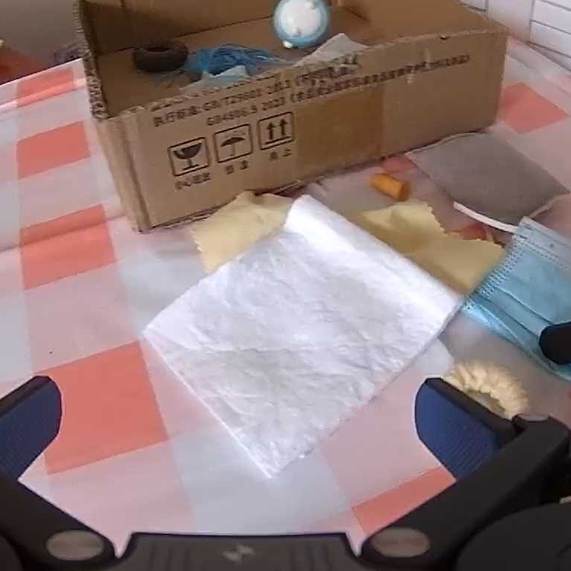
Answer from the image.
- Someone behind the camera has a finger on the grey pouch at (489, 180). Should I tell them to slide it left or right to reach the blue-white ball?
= left
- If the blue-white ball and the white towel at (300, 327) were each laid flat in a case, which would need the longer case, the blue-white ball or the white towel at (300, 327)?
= the white towel
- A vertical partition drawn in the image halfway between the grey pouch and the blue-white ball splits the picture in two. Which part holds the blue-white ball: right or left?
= left
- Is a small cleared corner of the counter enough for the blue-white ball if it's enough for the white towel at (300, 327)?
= yes
